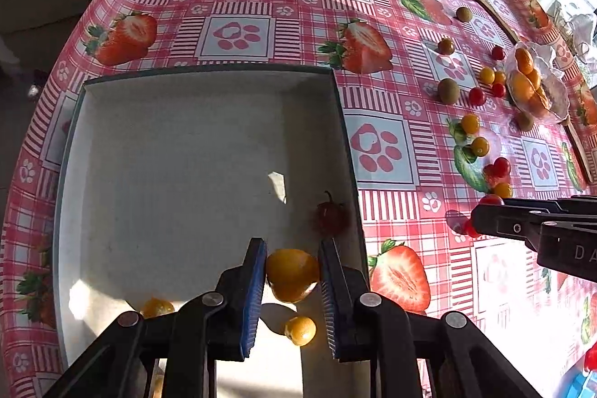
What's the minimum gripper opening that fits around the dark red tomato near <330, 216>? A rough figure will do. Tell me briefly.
roughly 26 mm
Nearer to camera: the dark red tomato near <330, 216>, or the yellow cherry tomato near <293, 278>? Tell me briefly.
The yellow cherry tomato, by the look of it.
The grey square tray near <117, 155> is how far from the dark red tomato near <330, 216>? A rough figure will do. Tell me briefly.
~175 mm
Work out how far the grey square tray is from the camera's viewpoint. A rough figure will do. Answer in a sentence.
The grey square tray sits about 198 mm away.
